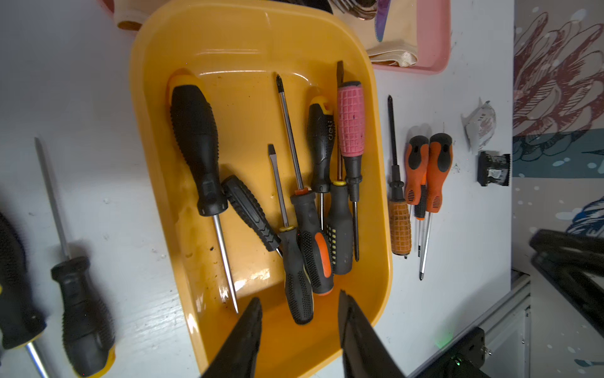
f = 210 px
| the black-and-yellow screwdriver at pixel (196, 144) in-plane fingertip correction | Left: 0.07 m / up: 0.04 m |
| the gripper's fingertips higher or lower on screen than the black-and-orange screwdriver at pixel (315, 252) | Lower |
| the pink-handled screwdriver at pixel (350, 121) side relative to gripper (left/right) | Right |
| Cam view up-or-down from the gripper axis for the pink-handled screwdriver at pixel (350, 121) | Up |
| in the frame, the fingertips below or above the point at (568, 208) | Below |
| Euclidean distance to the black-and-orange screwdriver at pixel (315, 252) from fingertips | 0.10 m |
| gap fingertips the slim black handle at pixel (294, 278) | 0.10 m |
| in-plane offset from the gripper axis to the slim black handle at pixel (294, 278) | Left: 0.01 m / down: 0.07 m |
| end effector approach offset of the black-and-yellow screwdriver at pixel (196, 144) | 0.08 m |
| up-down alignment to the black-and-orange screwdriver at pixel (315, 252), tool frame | Down: 0.05 m |
